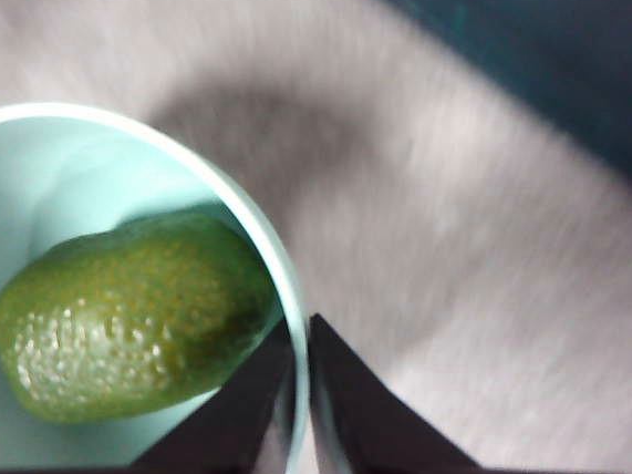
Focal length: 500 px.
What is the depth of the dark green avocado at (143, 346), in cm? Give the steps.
Physical size ≈ 4.8 cm
Endpoints: (108, 232), (162, 408)
Size in pixels = √((162 - 108)² + (408 - 232)²) = 184 px
Depth = focal length · physical size / size in pixels = 500 · 4.8 / 184 = 13.0 cm
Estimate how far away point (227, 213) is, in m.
0.147
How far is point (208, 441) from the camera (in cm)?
7.2
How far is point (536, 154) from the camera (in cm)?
14.8
